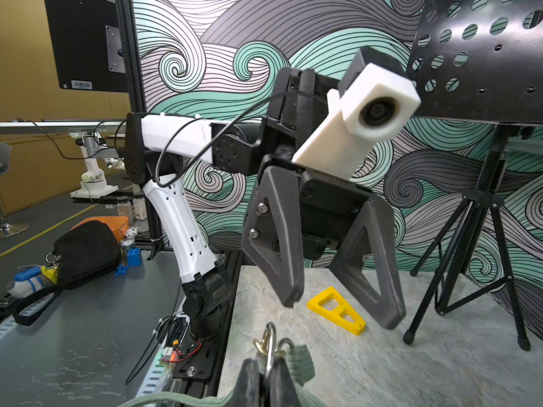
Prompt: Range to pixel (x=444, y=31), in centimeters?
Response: 45.6 cm.

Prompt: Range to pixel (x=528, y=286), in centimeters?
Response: 60.7 cm.

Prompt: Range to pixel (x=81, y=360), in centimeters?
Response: 41.8 cm.

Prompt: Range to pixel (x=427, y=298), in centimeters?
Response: 51.4 cm.

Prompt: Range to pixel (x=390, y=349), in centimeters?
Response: 49.3 cm.

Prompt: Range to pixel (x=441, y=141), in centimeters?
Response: 66.9 cm.

